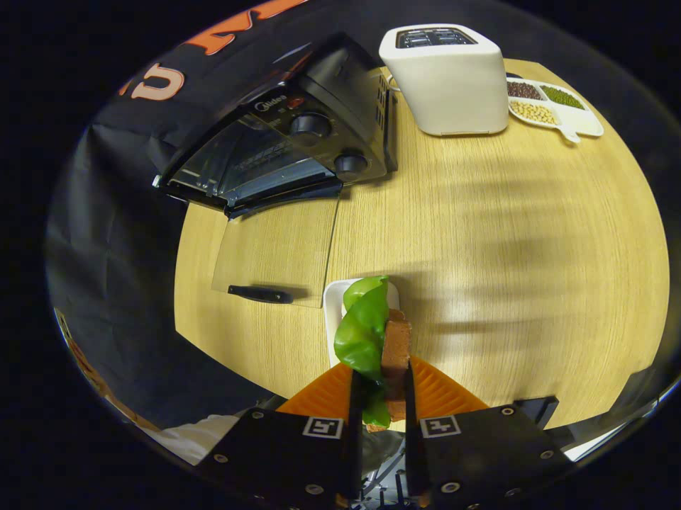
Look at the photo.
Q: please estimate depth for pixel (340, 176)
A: That's 0.238 m.
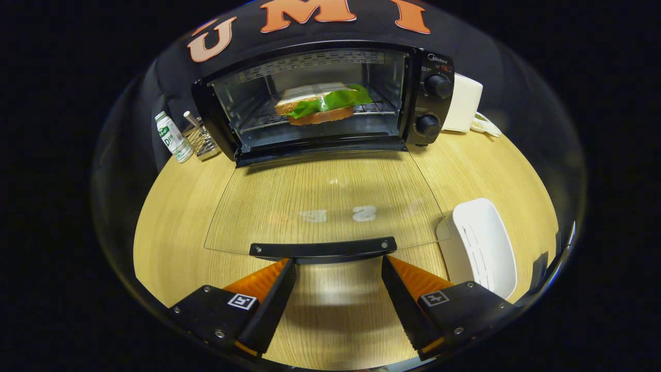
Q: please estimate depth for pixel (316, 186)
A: That's 0.209 m.
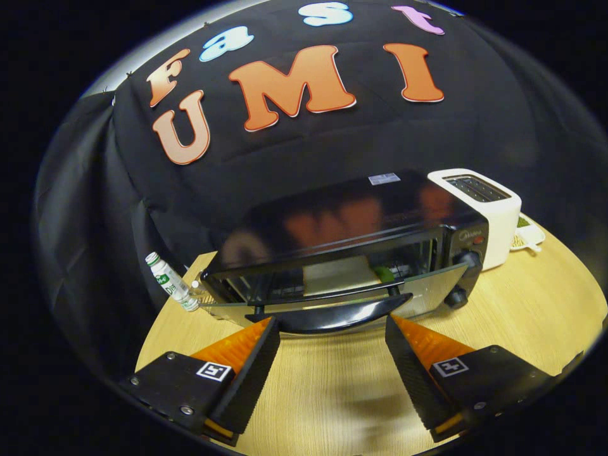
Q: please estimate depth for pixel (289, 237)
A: That's 0.221 m.
